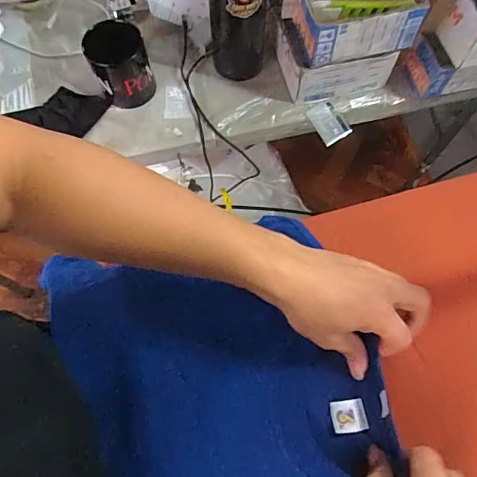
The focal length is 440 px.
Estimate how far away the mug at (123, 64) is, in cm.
63.9
